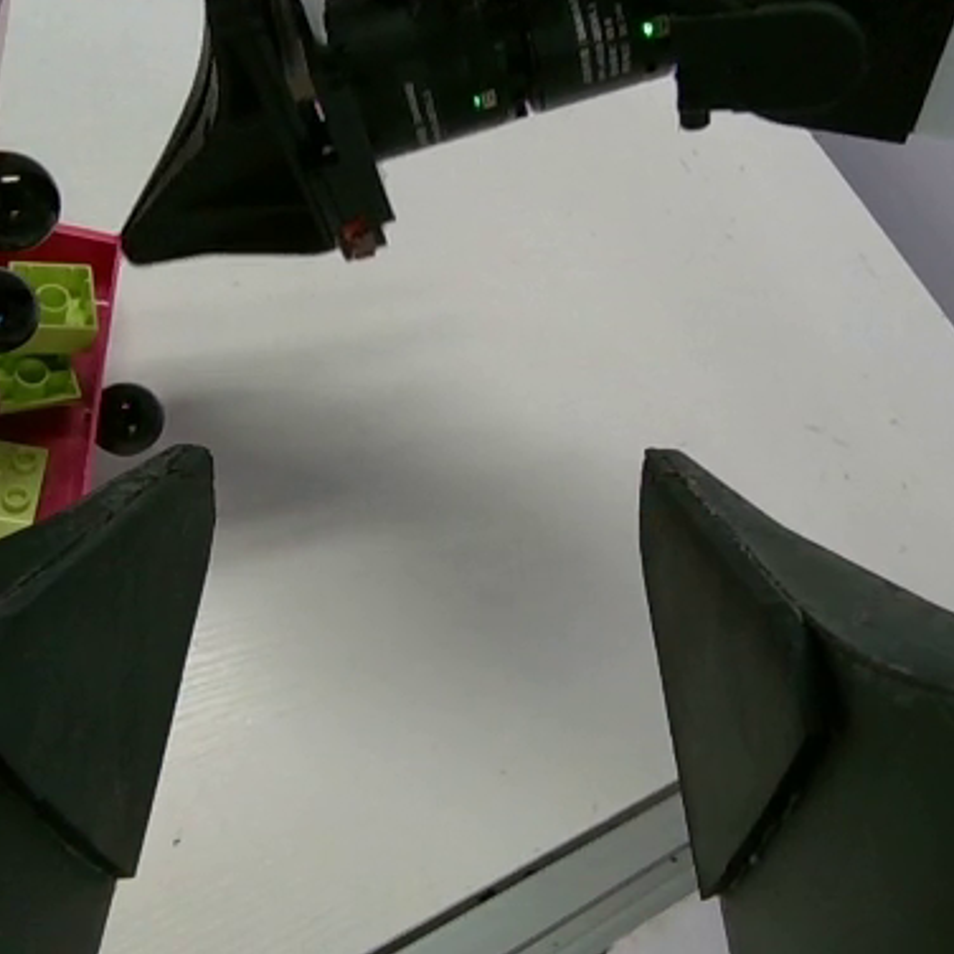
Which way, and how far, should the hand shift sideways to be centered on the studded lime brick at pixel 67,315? 151 millimeters to the left.
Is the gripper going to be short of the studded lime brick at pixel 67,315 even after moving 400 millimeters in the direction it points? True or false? False.
